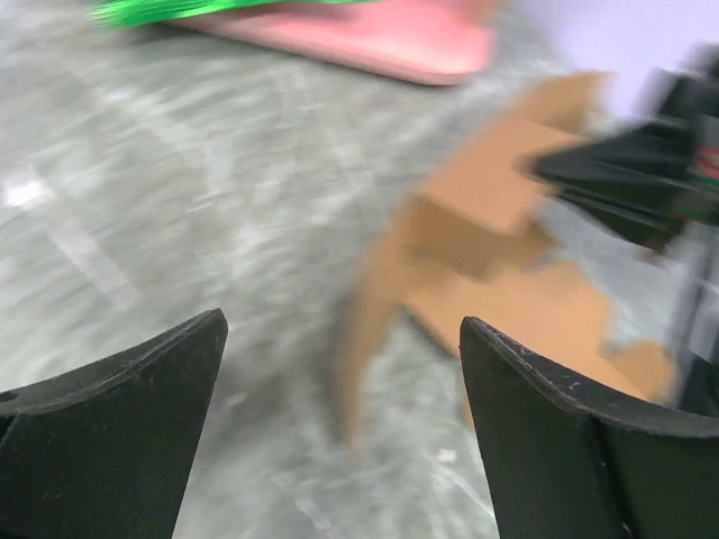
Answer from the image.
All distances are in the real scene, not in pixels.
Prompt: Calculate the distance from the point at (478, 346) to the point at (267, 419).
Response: about 16.0 centimeters

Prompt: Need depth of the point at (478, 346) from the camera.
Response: about 12.9 centimeters

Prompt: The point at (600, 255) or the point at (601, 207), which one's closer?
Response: the point at (601, 207)

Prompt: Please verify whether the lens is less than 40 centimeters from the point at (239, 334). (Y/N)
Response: Y

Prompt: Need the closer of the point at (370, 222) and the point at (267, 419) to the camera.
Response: the point at (267, 419)

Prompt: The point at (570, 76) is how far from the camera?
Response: about 32.7 centimeters

